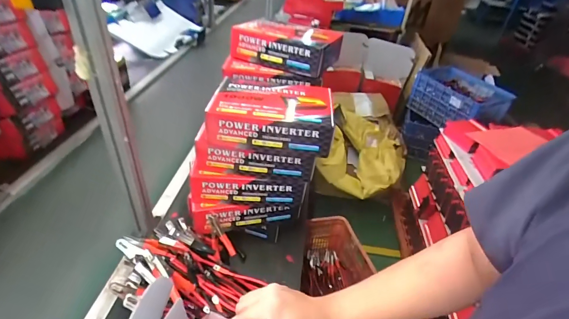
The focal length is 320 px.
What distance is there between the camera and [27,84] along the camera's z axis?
1048 mm

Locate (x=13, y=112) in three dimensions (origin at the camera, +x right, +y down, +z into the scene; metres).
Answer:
(-0.844, -0.145, 1.006)

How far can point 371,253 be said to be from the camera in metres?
1.813

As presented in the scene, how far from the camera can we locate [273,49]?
882 millimetres

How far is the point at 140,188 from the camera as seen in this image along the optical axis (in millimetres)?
757

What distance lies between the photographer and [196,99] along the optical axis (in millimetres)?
1755

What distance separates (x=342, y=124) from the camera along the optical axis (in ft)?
7.180

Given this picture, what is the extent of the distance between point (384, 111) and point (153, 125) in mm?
1762

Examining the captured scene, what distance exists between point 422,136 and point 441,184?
4.041 feet

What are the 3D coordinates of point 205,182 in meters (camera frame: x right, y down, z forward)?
(-0.181, 0.054, 0.738)

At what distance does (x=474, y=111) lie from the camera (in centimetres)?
203.6

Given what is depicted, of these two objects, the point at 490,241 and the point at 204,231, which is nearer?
the point at 490,241

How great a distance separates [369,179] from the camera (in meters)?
1.866

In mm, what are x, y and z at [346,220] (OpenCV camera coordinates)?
(302, 300, 1573)

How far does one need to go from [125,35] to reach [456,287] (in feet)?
7.954

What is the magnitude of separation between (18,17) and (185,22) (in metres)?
1.639

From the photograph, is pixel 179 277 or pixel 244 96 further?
pixel 244 96

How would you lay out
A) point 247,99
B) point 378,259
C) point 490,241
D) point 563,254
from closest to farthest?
point 563,254, point 490,241, point 247,99, point 378,259

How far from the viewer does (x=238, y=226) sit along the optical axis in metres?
0.799

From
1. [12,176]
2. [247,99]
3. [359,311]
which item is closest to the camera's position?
[359,311]

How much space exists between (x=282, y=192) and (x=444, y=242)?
0.391m

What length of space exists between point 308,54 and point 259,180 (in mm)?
356

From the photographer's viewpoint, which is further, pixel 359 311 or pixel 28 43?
pixel 28 43
